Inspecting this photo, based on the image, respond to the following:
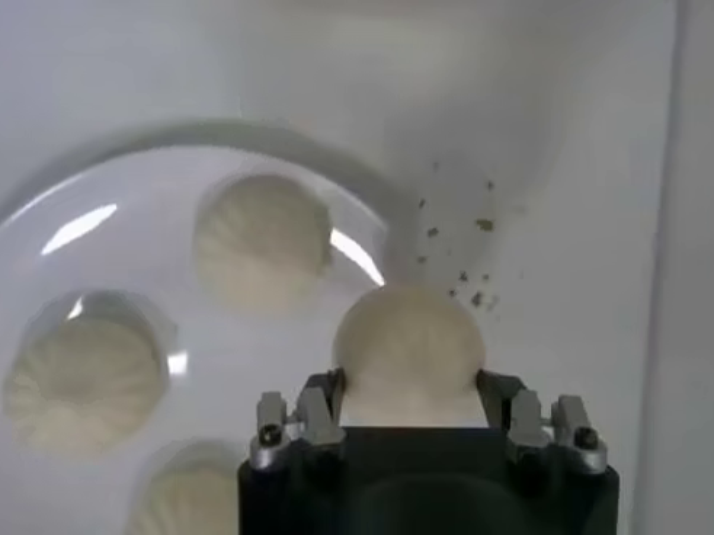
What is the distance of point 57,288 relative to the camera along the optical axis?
0.308 metres

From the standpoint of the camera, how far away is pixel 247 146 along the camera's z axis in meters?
0.334

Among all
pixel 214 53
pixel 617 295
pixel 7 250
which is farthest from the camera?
pixel 617 295

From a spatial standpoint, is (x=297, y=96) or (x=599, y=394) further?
(x=599, y=394)

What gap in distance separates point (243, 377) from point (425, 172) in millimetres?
197

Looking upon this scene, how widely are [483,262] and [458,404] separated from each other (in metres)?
0.158

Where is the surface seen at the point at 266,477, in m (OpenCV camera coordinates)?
(-0.027, 0.062, 0.143)

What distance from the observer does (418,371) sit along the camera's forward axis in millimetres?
230

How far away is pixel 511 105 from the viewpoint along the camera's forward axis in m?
0.363

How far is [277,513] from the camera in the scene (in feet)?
0.431

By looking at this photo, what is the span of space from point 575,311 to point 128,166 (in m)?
0.342

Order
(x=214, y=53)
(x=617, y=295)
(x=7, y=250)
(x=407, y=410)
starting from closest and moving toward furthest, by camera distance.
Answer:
(x=407, y=410) < (x=7, y=250) < (x=214, y=53) < (x=617, y=295)

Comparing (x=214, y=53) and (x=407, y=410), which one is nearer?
(x=407, y=410)

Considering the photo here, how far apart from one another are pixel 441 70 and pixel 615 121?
0.505 feet

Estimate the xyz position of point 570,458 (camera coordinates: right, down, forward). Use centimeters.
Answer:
(6.7, 6.0, 14.4)

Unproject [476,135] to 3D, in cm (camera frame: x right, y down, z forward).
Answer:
(9.2, -10.1, 35.9)

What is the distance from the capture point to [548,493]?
13.2cm

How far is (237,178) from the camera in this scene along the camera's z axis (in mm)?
315

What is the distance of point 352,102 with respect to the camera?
34.4cm

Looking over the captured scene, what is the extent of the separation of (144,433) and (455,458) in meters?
0.253

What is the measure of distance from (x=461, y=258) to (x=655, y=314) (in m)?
0.183

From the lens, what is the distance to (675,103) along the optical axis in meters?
0.385
